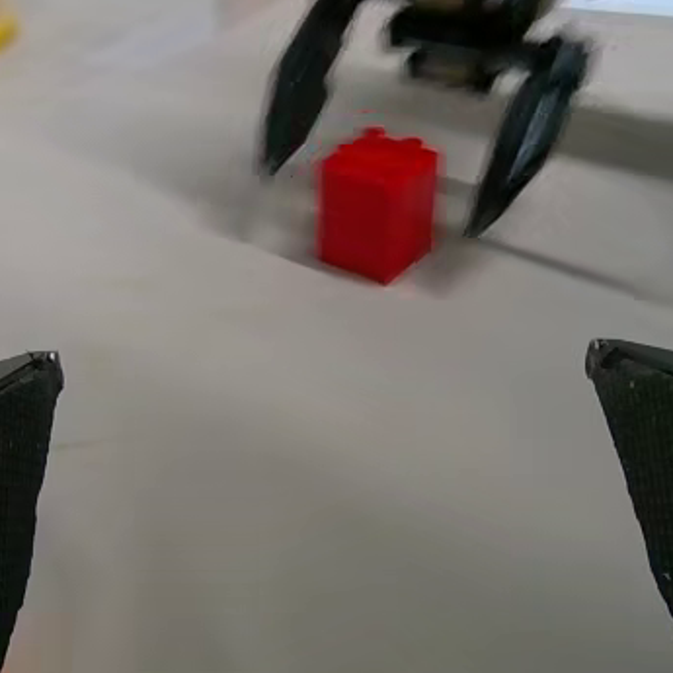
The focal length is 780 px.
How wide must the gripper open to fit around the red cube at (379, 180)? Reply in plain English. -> The red cube at (379, 180) measures 3.8 centimeters across.
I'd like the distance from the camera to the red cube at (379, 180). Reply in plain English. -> The distance from the camera to the red cube at (379, 180) is 23.5 centimeters.
